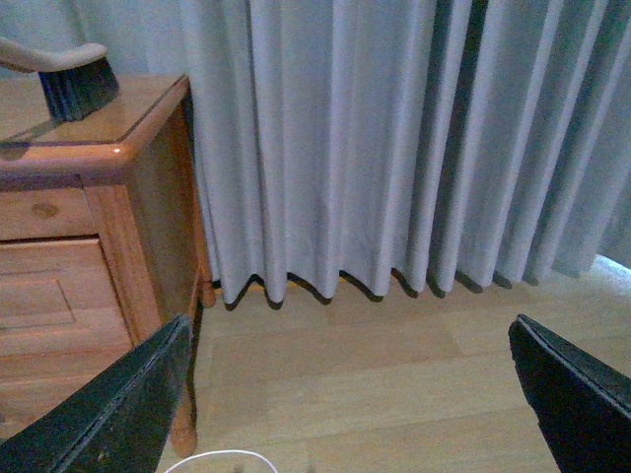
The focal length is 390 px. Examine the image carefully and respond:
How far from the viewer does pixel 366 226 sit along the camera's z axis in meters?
0.89

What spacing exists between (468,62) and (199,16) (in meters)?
0.47

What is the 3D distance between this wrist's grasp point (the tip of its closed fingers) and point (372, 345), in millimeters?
831

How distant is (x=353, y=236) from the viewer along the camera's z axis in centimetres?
90.4

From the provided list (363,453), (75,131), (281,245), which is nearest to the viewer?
(75,131)

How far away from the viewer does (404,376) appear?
810 millimetres

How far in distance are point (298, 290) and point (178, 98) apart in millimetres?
603

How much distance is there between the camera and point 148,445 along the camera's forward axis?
0.08m

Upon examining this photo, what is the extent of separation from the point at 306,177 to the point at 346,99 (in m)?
0.19

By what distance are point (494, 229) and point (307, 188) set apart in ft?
1.40

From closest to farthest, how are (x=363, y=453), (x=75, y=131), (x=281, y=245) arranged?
1. (x=75, y=131)
2. (x=363, y=453)
3. (x=281, y=245)

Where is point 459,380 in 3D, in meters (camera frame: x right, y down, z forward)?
(0.297, 0.289, 0.804)

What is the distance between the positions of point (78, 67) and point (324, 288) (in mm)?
633

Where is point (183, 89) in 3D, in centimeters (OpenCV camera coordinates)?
(-21.4, -24.7, 63.5)

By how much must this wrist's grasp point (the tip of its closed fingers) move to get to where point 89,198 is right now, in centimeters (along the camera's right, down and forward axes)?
(-24.2, -6.6, 30.2)

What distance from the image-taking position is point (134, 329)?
488mm

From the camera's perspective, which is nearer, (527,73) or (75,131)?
(75,131)

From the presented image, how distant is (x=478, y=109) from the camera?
2.352 feet

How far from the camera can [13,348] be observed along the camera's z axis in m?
0.48

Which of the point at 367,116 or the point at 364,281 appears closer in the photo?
the point at 367,116

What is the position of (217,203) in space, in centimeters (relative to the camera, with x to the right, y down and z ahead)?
(-19.3, -7.3, 77.0)

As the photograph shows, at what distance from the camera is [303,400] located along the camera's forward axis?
75.6 centimetres

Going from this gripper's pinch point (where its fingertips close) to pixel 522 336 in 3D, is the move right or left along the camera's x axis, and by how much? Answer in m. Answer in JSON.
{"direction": "right", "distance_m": 0.043}

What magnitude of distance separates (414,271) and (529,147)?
36.3 centimetres

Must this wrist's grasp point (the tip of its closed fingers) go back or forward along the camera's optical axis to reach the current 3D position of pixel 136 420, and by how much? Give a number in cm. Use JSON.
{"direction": "back", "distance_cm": 2.3}

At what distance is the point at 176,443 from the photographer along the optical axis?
2.018ft

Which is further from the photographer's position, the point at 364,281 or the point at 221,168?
the point at 364,281
